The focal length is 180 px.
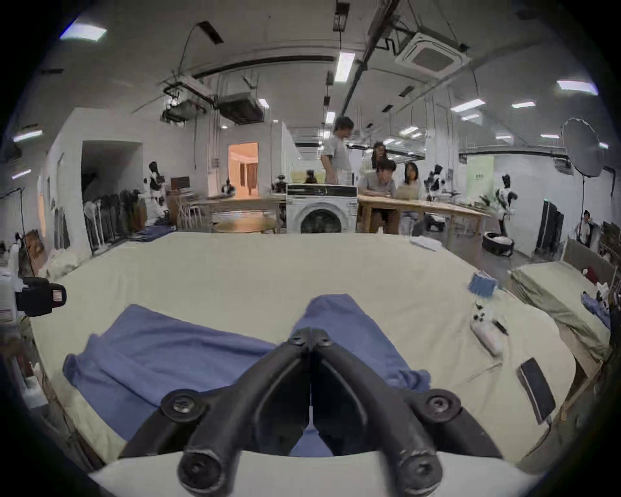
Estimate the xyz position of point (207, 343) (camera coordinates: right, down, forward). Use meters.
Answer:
(-0.195, 0.180, 0.283)

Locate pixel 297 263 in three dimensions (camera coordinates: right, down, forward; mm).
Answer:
(-48, 52, 654)

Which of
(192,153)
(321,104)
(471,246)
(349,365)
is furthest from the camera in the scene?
(321,104)

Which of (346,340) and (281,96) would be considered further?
(281,96)

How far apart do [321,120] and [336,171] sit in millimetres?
7345

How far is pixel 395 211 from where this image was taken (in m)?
2.07

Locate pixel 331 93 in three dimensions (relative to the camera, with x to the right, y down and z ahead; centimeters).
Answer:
(90.8, -676.1, 611.9)

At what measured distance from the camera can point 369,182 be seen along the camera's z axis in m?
2.15

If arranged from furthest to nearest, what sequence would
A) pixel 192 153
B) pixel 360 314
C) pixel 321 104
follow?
pixel 321 104, pixel 192 153, pixel 360 314

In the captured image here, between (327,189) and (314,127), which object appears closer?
(327,189)

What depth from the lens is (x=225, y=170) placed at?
18.889 feet

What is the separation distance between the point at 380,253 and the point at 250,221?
1.68 m

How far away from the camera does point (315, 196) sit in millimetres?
1425

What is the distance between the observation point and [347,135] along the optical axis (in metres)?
1.88

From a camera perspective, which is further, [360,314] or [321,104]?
[321,104]

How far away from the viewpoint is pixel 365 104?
270.13 inches

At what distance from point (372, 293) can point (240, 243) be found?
2.162ft

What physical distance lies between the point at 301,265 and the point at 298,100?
29.120 feet

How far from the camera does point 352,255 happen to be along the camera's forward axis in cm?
73.2

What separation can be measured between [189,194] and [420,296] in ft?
18.43

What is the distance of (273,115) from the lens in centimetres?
691.0

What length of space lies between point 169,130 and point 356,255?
6.40m

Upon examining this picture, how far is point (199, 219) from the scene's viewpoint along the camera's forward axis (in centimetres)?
406.1
